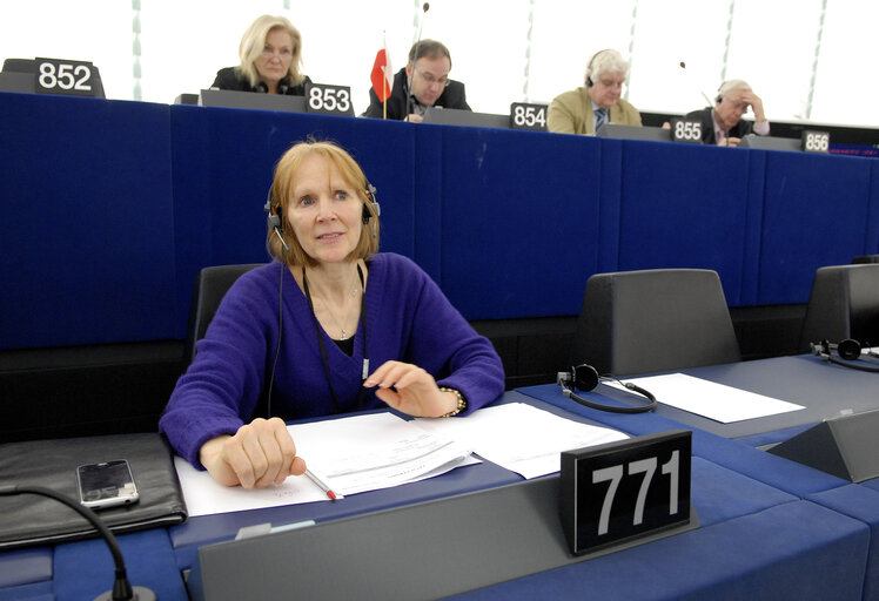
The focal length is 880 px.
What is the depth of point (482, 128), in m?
2.685
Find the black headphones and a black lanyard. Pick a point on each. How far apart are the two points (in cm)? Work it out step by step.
Black headphones: at (279, 211), depth ≈ 165.6 cm
Black lanyard: at (355, 333), depth ≈ 161.9 cm
Offset across the image ≈ 27.1 cm
Depth offset = 165.6 - 161.9 = 3.7 cm
Straight-line distance = √(offset across the image² + depth offset²) = √(27.1² + 3.7²) = 27.4 cm
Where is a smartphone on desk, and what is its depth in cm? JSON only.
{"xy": [106, 484], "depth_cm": 110.0}
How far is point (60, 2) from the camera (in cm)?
487.1
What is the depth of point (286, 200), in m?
1.653
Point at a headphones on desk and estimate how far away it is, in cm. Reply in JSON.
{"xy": [590, 382], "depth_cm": 155.7}
